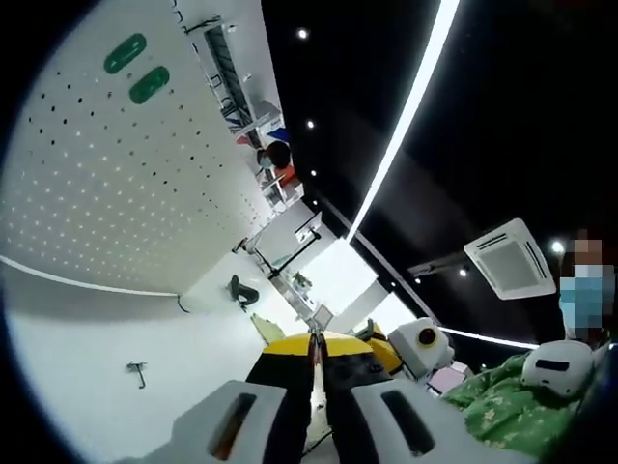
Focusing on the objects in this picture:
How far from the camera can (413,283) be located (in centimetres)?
480.8

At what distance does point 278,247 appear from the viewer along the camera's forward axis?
5593 mm

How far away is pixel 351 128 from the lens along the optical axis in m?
2.75

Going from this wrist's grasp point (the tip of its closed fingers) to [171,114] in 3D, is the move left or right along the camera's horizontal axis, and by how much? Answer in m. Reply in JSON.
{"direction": "left", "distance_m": 0.158}

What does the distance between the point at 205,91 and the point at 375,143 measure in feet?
9.60

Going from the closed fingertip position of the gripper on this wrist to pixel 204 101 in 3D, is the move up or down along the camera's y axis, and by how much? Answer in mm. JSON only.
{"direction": "up", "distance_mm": 209}

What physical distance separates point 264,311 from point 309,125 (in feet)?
11.12

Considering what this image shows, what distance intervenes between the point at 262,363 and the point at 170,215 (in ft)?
1.00

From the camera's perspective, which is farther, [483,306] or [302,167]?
[302,167]

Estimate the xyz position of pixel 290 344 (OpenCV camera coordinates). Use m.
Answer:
(-0.012, 0.053, 0.091)

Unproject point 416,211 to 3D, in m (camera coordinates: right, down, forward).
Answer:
(1.624, -0.410, 2.946)

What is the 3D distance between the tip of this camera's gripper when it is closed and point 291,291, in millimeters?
3476

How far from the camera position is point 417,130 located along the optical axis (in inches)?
73.14

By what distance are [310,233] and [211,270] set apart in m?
1.66

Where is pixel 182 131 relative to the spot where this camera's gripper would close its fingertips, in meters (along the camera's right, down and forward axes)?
(-0.158, -0.178, 0.061)

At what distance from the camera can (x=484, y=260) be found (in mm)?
1647

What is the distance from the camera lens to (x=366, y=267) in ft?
19.55

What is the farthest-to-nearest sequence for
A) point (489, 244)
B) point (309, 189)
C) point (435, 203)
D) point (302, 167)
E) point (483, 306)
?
point (309, 189)
point (302, 167)
point (483, 306)
point (435, 203)
point (489, 244)

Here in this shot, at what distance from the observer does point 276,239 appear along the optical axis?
18.525ft

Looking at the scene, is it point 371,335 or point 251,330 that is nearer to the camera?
point 371,335

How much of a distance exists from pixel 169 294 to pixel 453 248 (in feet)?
11.42

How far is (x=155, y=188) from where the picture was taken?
8.43 inches

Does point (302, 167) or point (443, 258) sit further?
point (302, 167)

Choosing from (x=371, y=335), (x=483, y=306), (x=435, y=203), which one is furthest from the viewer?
(x=483, y=306)

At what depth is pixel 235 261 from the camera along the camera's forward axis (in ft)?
4.48

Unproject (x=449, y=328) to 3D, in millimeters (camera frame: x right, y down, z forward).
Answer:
(3586, 2415, 4160)

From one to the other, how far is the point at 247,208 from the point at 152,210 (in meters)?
0.23
